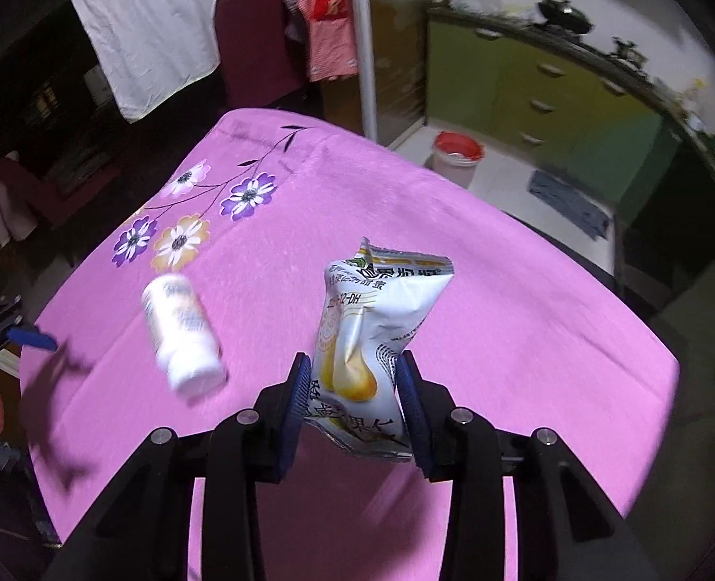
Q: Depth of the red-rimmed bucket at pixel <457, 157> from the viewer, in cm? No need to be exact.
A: Around 119 cm
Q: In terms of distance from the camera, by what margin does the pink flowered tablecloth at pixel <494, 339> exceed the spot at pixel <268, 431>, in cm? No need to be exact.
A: Around 10 cm
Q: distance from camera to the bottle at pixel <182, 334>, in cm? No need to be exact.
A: Around 16 cm
